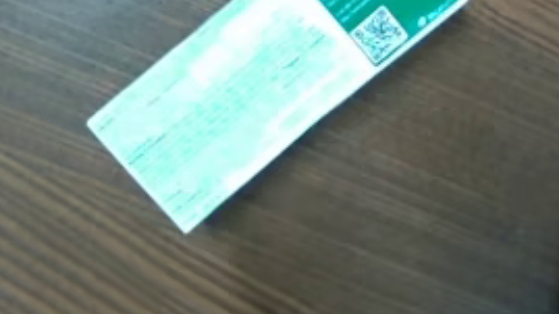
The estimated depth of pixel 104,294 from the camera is 26.1 centimetres.
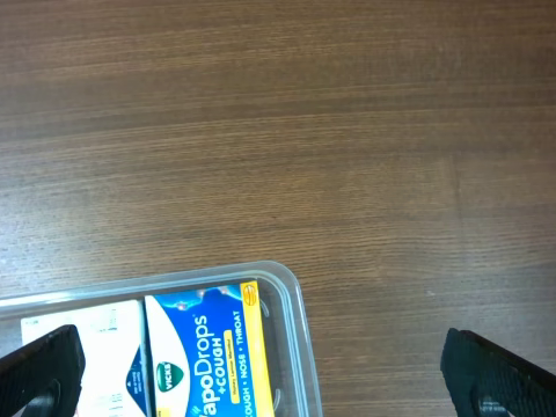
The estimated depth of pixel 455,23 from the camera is 35.9 centimetres.
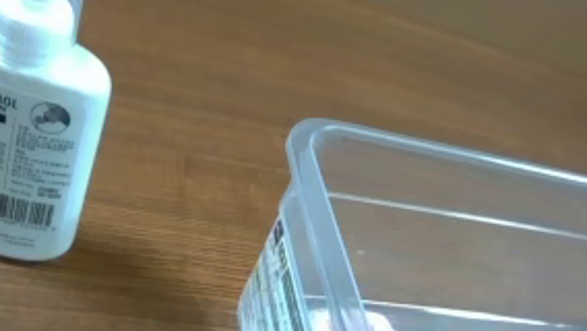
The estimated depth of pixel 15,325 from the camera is 25.4 centimetres.
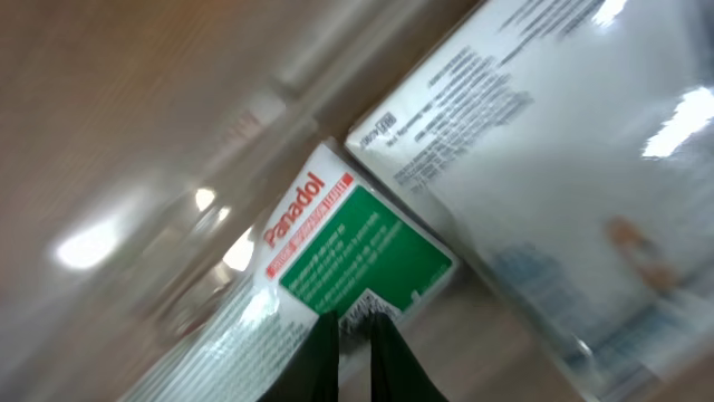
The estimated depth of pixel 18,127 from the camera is 13.2 centimetres.
